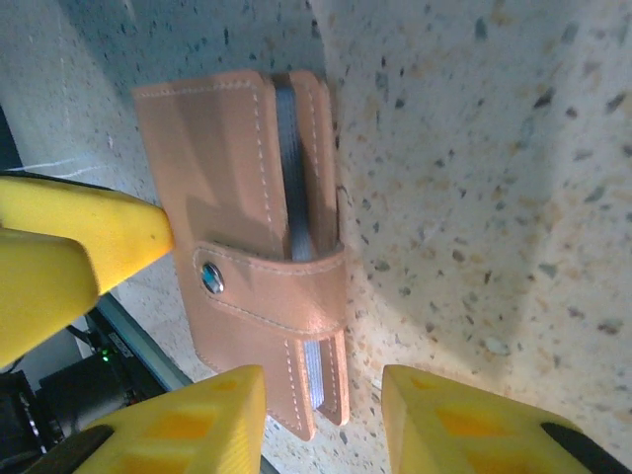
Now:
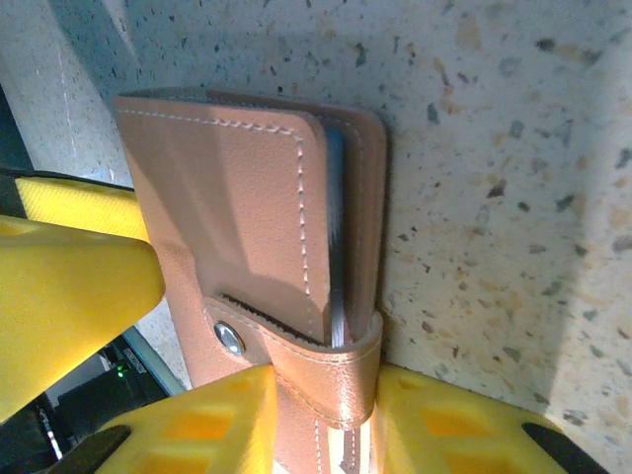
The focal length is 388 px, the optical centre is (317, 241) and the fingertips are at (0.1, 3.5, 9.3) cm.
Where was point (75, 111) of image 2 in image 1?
[73, 76]
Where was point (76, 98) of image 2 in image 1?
[75, 62]
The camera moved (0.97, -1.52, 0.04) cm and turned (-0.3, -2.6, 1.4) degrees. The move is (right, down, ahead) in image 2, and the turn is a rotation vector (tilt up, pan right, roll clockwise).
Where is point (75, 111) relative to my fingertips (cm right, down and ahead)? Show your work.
In image 1: (73, 76)
Lens distortion: small
Without the rotation = (73, 76) rotated by (0.3, 2.6, -1.4) degrees = (93, 84)
Shift in y = 84 − 111 = -27 px
Pixels from centre = 84 − 241 = -157 px
Depth = (focal length × move down − pixels from centre × move ahead) / shift = (388 × (-1.52) − (-157) × 0.04) / (-27) = (-589.76 − (-6.28)) / (-27) = -583.48 / (-27) = 21.6 cm
Right of the camera ≈ -13.7 cm
Down from the camera ≈ -7.3 cm
Offset = (right, down, depth) − fingertips = (-13.7, -7.3, 21.6) − (0.1, 3.5, 9.3) = (-13.8, -10.8, 12.3) cm
Between the fingers? no
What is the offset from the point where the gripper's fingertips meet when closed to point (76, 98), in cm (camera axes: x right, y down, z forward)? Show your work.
In image 1: (75, 62)
Lens distortion: small
Without the rotation = (75, 62) rotated by (0.3, 2.6, -1.4) degrees = (94, 70)
Shift in y = 70 − 98 = -28 px
Pixels from centre = 70 − 241 = -171 px
Depth = (focal length × move down − pixels from centre × move ahead) / shift = (388 × (-1.52) − (-171) × 0.04) / (-28) = (-589.76 − (-6.84)) / (-28) = -582.92 / (-28) = 20.8 cm
Right of the camera ≈ -13.1 cm
Down from the camera ≈ -7.8 cm
Offset = (right, down, depth) − fingertips = (-13.1, -7.8, 20.8) − (0.1, 3.5, 9.3) = (-13.2, -11.3, 11.5) cm
Between the fingers? no
